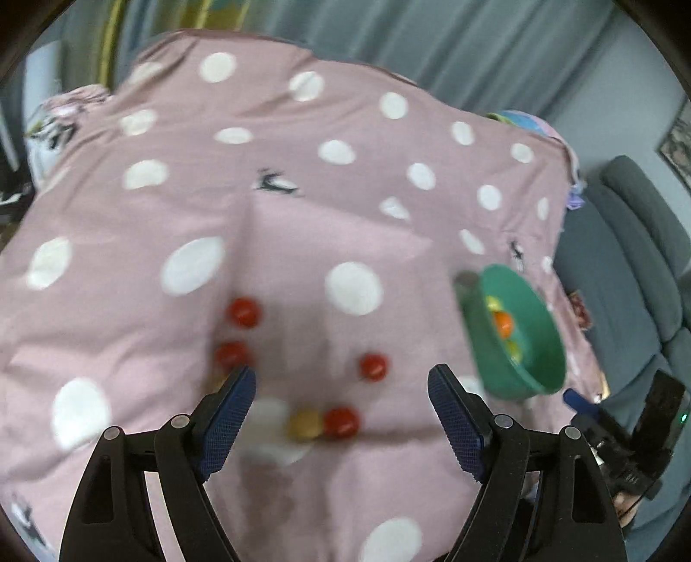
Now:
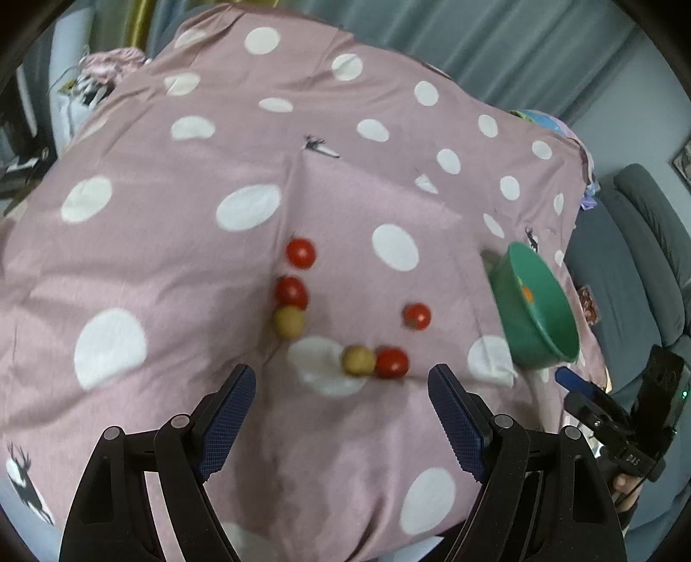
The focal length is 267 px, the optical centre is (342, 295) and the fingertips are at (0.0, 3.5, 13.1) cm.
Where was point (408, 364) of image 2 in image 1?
[361, 422]
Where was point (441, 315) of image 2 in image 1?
[403, 360]
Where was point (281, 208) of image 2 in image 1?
[226, 262]
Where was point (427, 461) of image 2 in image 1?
[384, 514]
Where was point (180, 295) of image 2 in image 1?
[134, 364]
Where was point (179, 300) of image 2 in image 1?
[133, 368]
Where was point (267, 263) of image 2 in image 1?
[210, 326]
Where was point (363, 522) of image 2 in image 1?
out of view
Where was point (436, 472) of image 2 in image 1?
[395, 523]
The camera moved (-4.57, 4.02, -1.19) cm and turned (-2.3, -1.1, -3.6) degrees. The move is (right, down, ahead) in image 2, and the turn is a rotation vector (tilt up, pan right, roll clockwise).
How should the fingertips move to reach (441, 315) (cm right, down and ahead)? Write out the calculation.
Same point in image 1: (403, 360)
Lens distortion: small
Corrected for the turn = (403, 360) rotated by (2.3, 1.1, 3.6) degrees = (404, 353)
Shift in y = 353 - 315 = 38 px
Pixels from centre = 353 - 295 = 58 px
Depth = (focal length * move down - pixels from centre * move ahead) / shift = (267 * 4.02 - 58 * (-1.19)) / 38 = (1073.34 - (-69.02)) / 38 = 1142.36 / 38 = 30.1 cm
Right of the camera: about 11.7 cm
Down from the camera: about 2.4 cm
From the fingertips = (right, down, depth) - fingertips = (11.7, 2.4, 30.1) - (0.0, 3.5, 13.1) = (11.7, -1.1, 17.0) cm
Between the fingers? no
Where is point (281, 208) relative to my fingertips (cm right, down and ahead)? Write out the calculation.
Same point in image 1: (226, 262)
Lens distortion: too large to triangulate
Estimated depth: about 23.9 cm
Right of the camera: about -5.8 cm
Down from the camera: about -8.3 cm
From the fingertips = (right, down, depth) - fingertips = (-5.8, -8.3, 23.9) - (0.0, 3.5, 13.1) = (-5.8, -11.8, 10.8) cm
Between the fingers? no
